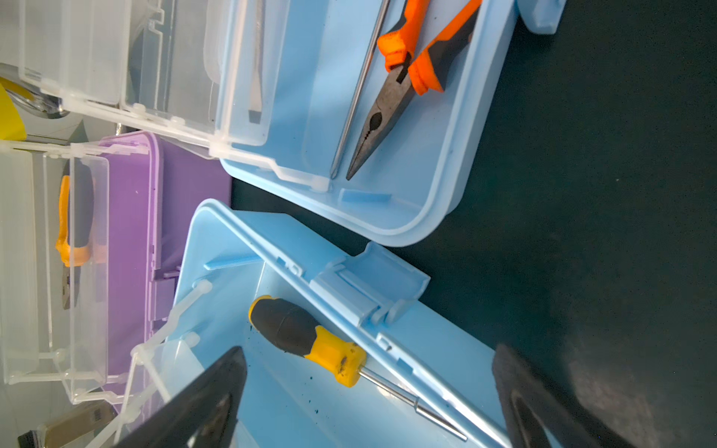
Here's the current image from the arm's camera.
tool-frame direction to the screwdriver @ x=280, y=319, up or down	Down
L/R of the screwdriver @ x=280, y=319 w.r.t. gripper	Left
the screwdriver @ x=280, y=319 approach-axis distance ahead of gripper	79 millimetres
